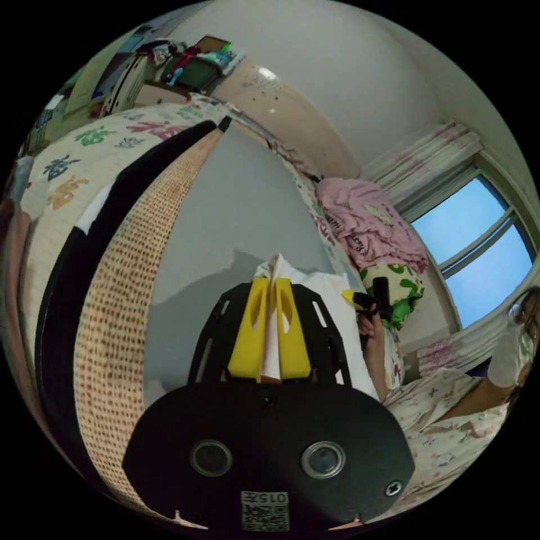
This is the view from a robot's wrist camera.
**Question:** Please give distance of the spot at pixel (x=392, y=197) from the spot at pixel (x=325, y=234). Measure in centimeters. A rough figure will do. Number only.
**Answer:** 161

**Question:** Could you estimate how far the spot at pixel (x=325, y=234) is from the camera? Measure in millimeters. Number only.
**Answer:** 801

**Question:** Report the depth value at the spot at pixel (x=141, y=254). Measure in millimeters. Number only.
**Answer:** 175

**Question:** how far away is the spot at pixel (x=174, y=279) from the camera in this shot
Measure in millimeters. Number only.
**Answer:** 195

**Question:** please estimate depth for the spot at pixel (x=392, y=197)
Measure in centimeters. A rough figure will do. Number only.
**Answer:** 149

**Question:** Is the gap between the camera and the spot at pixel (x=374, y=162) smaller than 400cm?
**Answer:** Yes.

